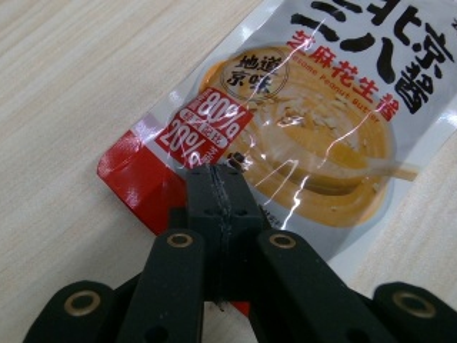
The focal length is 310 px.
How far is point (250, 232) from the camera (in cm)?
7.6
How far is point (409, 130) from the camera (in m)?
0.12
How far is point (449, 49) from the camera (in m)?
0.12
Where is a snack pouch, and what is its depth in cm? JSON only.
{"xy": [317, 103], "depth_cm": 10.9}
